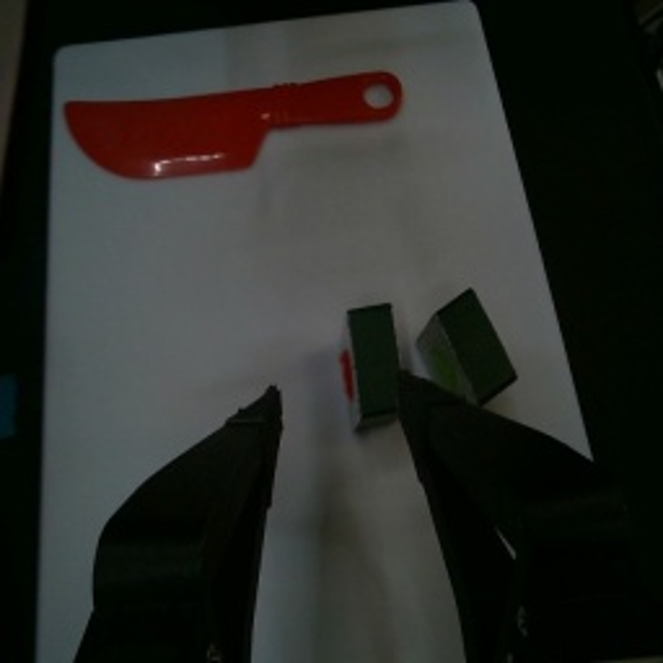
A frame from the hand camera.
The surface at 187,249 is how far from the camera?
=> 8.8 inches
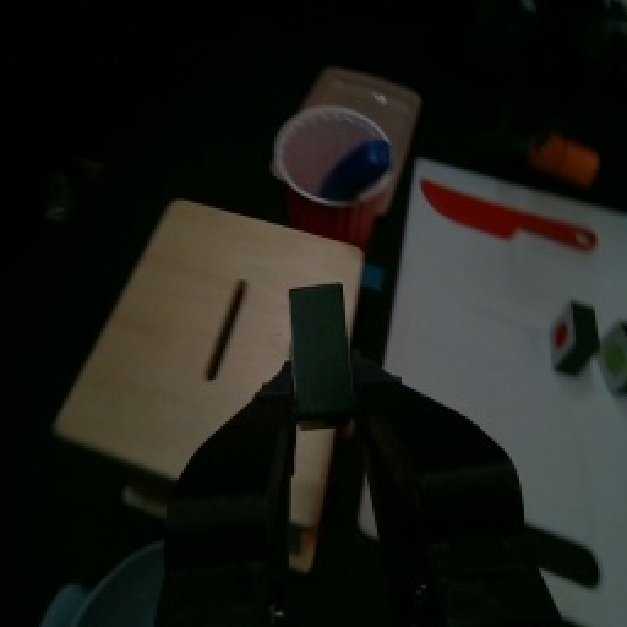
The wooden box @ 211,356 is how far from the camera?
=> 8.9 inches
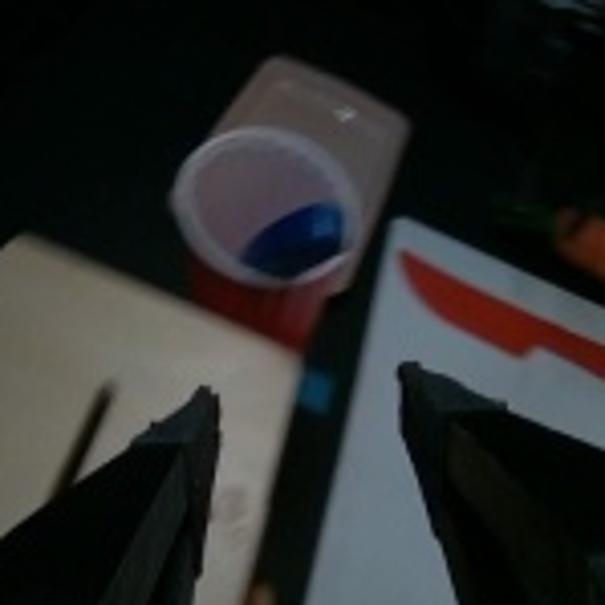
The surface at 62,330 is how far from the camera?
=> 10.8 inches
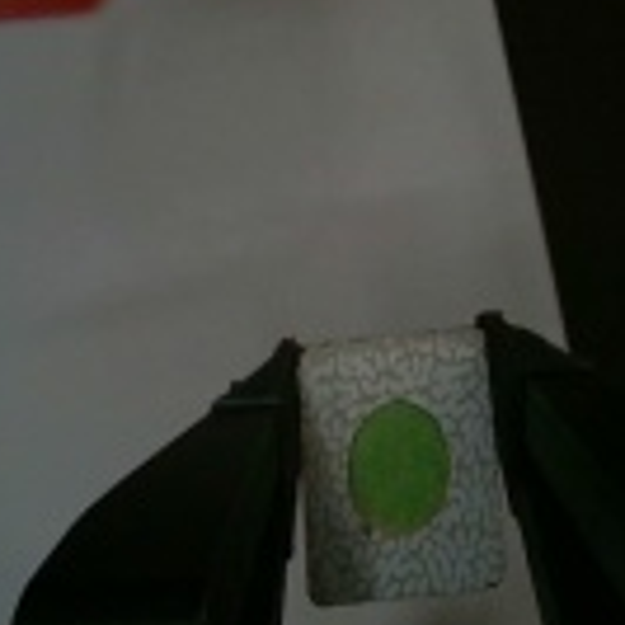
The surface at 7,49 is how far from the camera?
=> 10.7 inches
